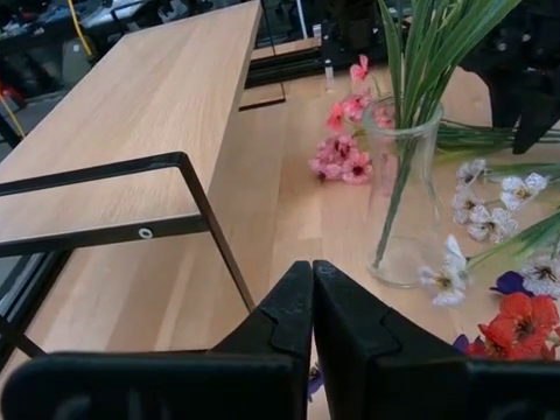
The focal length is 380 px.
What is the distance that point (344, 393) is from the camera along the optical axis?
0.234 ft

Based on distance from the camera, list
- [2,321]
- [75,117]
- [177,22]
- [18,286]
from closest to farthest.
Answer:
[2,321] < [75,117] < [18,286] < [177,22]

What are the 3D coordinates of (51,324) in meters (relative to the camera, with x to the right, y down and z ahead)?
(-0.222, 0.112, 0.354)

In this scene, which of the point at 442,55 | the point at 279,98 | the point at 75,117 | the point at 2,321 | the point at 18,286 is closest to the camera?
the point at 442,55

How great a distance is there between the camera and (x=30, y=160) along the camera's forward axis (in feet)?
0.933

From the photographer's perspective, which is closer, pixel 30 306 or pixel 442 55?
pixel 442 55

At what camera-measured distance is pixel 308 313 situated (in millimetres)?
74

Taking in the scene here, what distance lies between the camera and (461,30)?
187 mm

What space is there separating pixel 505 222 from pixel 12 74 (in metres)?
3.960

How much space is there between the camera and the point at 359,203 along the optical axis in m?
0.387

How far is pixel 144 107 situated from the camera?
0.312 m

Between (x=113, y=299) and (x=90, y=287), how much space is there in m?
0.039

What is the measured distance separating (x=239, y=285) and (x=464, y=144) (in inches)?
11.28

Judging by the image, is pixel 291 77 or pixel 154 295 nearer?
pixel 154 295

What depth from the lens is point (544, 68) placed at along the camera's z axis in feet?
1.054

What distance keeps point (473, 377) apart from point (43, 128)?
379 mm

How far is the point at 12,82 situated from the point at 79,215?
12.752ft

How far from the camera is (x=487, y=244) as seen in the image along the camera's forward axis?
0.318m

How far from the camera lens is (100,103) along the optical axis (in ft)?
1.110

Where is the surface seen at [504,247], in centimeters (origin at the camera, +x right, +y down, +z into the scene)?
(17.2, 2.9, 29.6)

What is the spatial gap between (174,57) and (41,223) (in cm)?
23.9

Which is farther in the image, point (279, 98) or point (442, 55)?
point (279, 98)

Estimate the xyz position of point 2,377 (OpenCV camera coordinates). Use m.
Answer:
(-0.248, 0.150, 0.322)
